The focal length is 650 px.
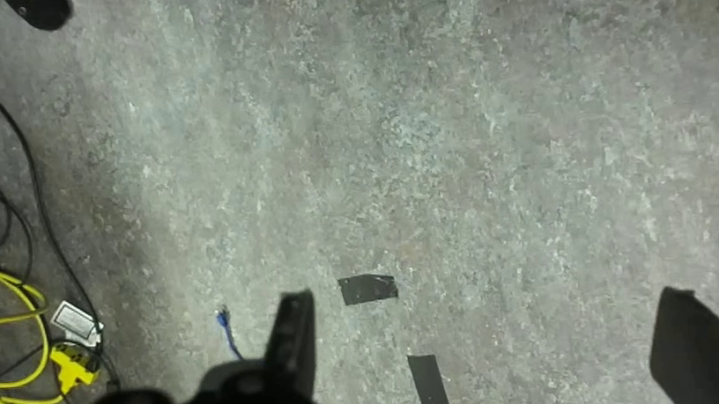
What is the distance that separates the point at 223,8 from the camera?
1.032 m

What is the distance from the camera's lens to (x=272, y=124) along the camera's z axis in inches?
41.71

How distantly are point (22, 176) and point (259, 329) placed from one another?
0.558 m

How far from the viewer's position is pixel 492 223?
3.219 ft

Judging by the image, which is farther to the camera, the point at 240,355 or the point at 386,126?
the point at 240,355

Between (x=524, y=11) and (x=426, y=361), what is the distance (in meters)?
0.574

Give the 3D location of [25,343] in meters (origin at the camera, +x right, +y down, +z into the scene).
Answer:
(-0.727, 0.310, 1.395)

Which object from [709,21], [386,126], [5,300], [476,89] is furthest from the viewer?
[5,300]

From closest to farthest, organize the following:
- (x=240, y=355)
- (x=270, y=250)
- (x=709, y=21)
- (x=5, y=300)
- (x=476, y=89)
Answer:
(x=709, y=21)
(x=476, y=89)
(x=270, y=250)
(x=240, y=355)
(x=5, y=300)

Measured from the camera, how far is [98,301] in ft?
4.247

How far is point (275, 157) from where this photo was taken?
1074 mm

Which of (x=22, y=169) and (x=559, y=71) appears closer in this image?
(x=559, y=71)

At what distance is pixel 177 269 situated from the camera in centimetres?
120.7

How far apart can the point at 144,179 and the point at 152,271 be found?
180 mm

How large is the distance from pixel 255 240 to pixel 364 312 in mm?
228

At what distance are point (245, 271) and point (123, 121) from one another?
341 millimetres

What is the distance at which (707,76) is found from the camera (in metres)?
0.836

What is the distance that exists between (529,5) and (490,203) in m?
0.284

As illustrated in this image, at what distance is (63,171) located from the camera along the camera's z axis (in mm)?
1231

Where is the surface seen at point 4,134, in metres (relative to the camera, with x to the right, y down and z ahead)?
(-0.680, -0.129, 1.248)

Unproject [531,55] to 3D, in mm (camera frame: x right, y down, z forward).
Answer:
(237, -200, 900)

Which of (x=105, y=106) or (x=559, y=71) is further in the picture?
(x=105, y=106)

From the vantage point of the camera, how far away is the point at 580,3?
0.864m
